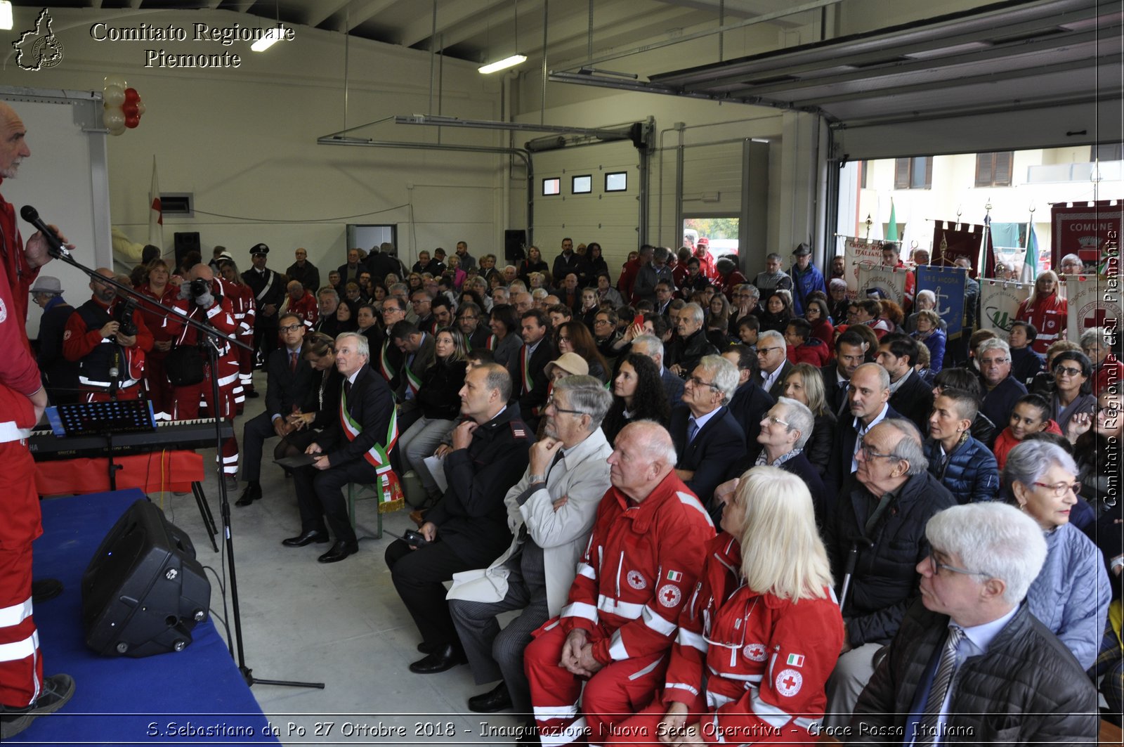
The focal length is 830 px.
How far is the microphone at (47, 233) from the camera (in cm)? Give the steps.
Opposite edges: (24, 205), (61, 257)
Physical size across the view ≈ 21.3 cm
Size in the image = √((61 - 24)² + (257 - 205)²) = 64 px
Depth = focal length · physical size / size in the image = 830 · 21.3 / 64 = 276.2 cm
